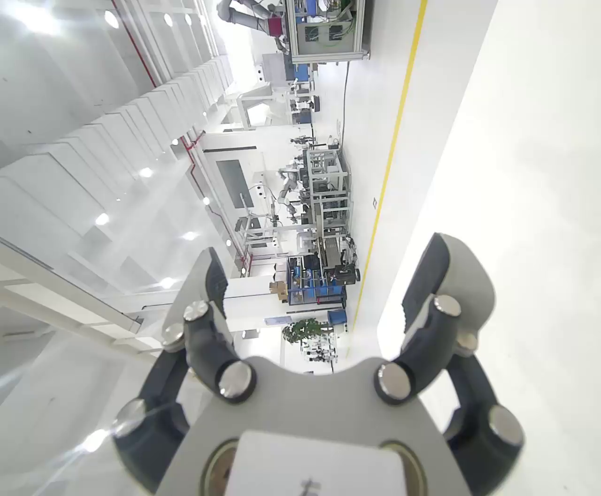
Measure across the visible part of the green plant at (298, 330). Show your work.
Physical span ≈ 118.6 cm
Edge pixels: (283, 336), (322, 323)
Apparent span = √((322 − 283)² + (336 − 323)²) = 41 px
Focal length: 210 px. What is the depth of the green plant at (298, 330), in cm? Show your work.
Distance from the camera = focal length × physical span / apparent span = 210 × 118.6 / 41 = 607.5 cm
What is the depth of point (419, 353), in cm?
6.5
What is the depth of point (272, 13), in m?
2.44
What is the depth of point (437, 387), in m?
0.42
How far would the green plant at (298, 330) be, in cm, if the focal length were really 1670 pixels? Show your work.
Distance from the camera = focal length × physical span / apparent span = 1670 × 118.6 / 41 = 4830.8 cm
